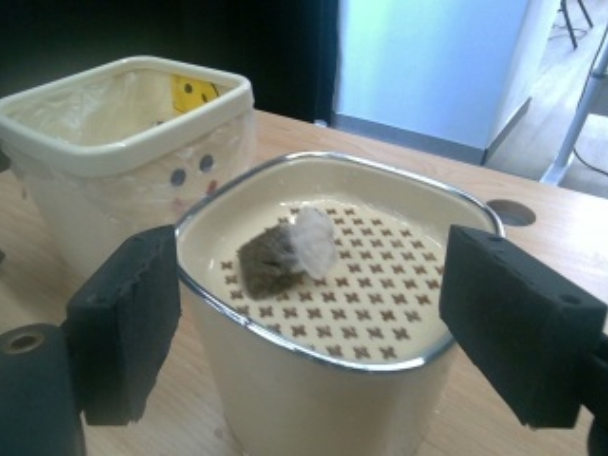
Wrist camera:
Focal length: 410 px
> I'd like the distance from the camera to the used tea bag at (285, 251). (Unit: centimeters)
21.5 centimetres
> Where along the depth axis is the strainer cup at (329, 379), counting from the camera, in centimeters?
14.7 centimetres
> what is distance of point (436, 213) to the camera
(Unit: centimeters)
24.1 centimetres
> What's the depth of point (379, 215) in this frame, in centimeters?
25.7 centimetres
